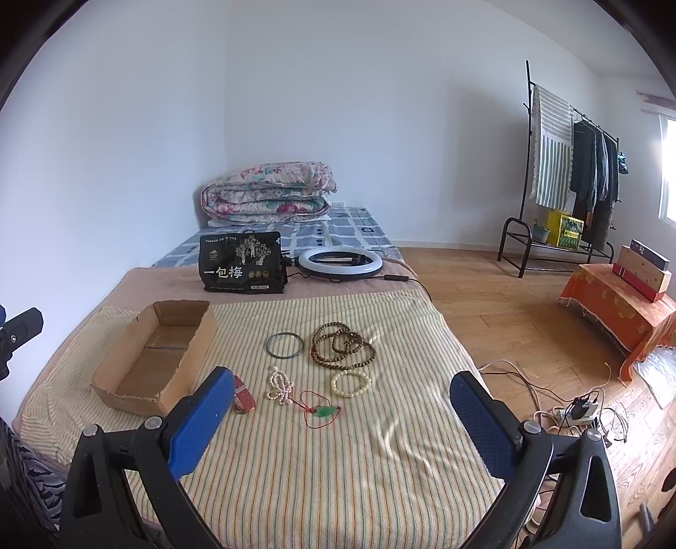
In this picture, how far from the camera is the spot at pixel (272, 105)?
Around 142.7 cm.

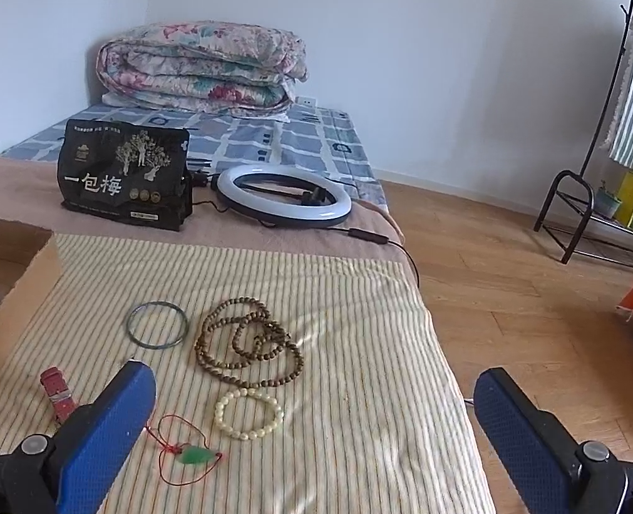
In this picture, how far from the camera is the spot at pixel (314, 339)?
Around 43.5 cm.

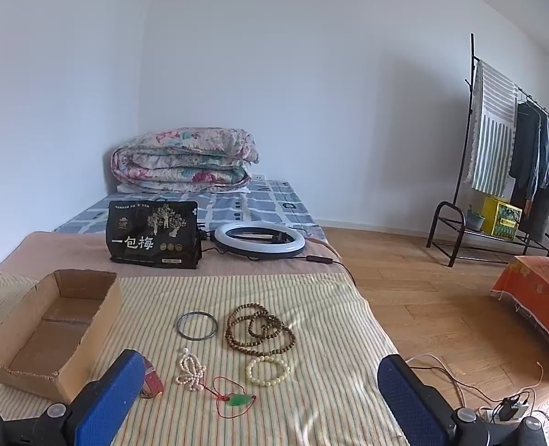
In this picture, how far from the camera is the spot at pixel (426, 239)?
Around 209.7 cm.

